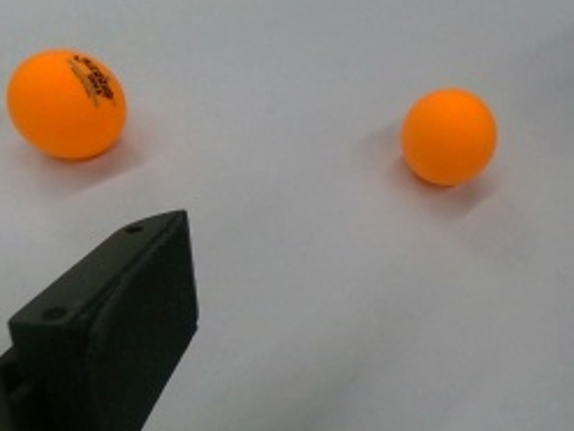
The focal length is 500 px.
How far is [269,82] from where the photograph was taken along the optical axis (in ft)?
0.845

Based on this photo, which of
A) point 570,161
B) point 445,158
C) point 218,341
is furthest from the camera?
point 570,161

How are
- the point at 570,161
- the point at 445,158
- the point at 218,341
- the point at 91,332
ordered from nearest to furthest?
the point at 91,332 < the point at 218,341 < the point at 445,158 < the point at 570,161

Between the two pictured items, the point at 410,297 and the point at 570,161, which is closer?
the point at 410,297

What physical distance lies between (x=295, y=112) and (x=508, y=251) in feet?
0.385

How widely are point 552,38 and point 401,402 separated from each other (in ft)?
0.887

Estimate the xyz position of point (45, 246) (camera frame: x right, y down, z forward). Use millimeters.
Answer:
(-84, 11, 189)

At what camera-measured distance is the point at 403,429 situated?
0.150 metres

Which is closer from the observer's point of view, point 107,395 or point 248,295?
point 107,395

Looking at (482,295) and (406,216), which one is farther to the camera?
(406,216)

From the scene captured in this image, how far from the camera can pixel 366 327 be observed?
0.564ft

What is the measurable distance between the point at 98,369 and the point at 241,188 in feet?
0.479

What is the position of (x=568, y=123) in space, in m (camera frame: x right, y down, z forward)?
(0.152, -0.050, 0.254)

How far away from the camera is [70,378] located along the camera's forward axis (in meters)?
0.067

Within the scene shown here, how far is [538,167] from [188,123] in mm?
166

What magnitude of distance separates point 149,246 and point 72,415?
27 millimetres

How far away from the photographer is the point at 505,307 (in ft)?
0.588

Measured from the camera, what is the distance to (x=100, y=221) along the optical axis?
0.197m

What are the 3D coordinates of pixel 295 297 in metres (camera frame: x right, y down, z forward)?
(0.003, 0.029, 0.179)

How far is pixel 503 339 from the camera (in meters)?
0.170

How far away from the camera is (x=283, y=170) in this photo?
0.218 meters

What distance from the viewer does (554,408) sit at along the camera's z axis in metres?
0.154

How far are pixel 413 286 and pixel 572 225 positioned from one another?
0.085 metres
